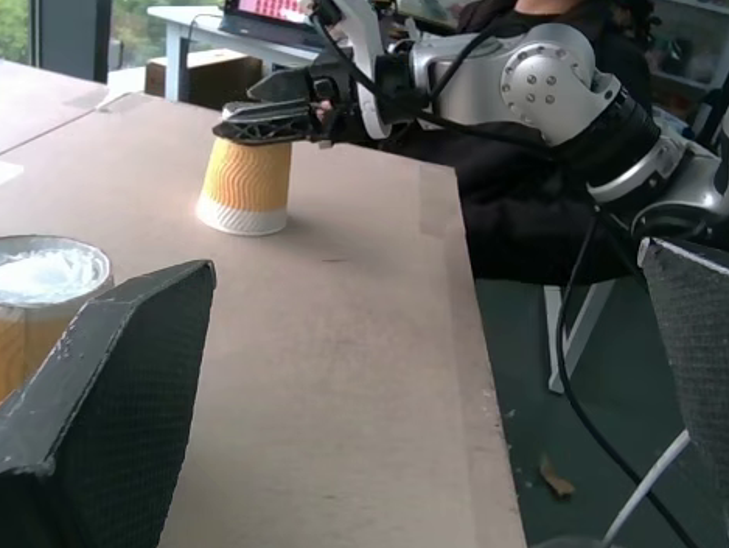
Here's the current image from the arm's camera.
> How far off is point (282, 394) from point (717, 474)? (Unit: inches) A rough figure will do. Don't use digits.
ten inches
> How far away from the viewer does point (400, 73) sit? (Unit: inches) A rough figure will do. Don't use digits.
fifteen inches
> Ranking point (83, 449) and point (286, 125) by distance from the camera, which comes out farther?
point (286, 125)
